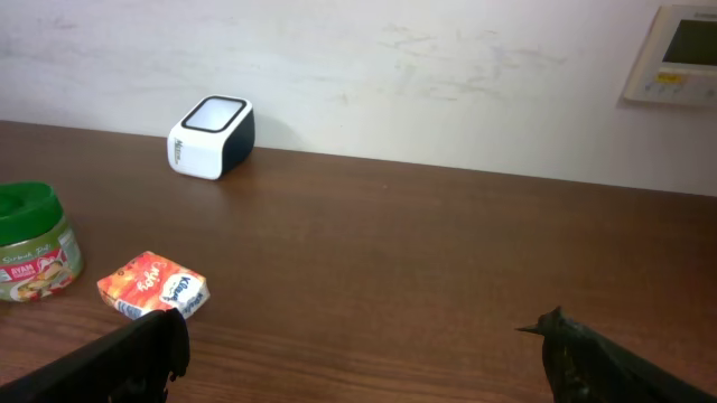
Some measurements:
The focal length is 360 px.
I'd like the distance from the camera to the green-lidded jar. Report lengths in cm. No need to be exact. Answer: about 30 cm
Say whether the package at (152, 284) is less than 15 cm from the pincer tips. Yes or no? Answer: no
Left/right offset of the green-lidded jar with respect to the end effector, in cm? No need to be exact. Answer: left 26 cm
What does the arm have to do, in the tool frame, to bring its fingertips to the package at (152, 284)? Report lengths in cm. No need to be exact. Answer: left 17 cm, down 12 cm, forward 17 cm
